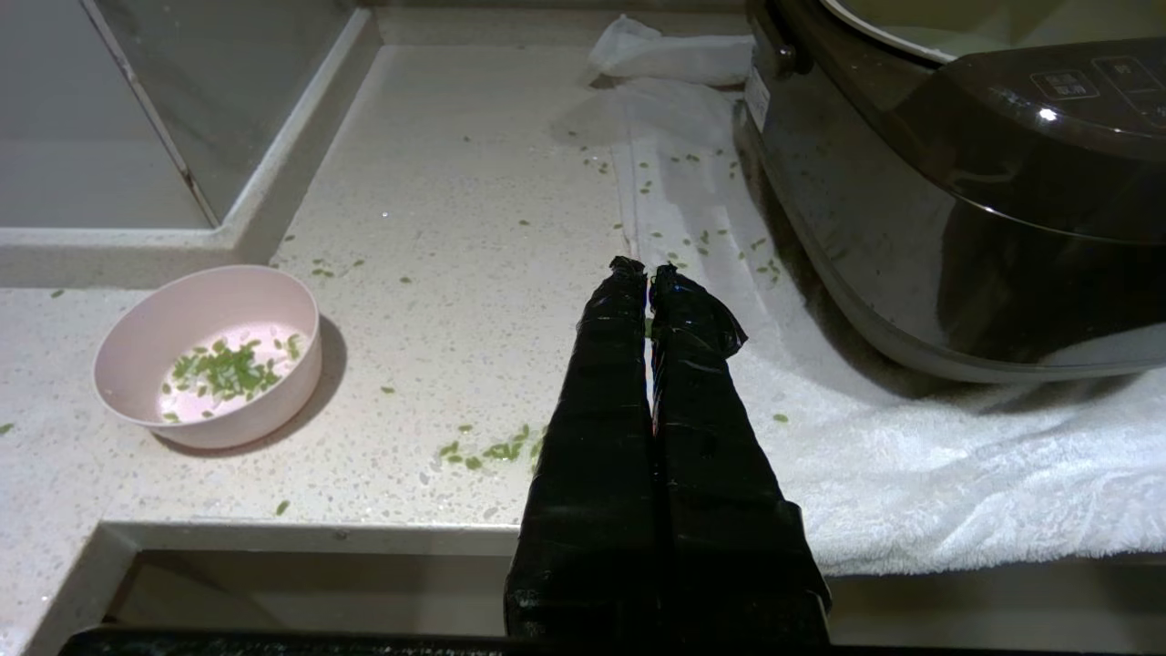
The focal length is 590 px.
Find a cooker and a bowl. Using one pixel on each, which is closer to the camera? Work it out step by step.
Cooker: pixel (956, 209), depth ≈ 26.6 cm
Bowl: pixel (238, 424), depth ≈ 31.3 cm
Depths: 26.6 < 31.3
Answer: cooker
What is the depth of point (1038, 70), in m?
0.247
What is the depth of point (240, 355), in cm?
36.7
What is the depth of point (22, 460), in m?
0.325
